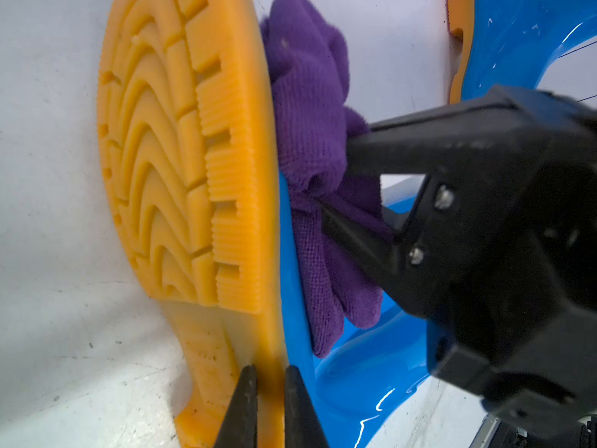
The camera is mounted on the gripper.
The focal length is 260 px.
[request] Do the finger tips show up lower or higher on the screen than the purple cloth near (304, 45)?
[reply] lower
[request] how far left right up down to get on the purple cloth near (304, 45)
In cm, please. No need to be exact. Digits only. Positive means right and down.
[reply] 1, -10
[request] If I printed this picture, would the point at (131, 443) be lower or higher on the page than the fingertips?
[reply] lower
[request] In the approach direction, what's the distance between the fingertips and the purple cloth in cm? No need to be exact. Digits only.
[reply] 4
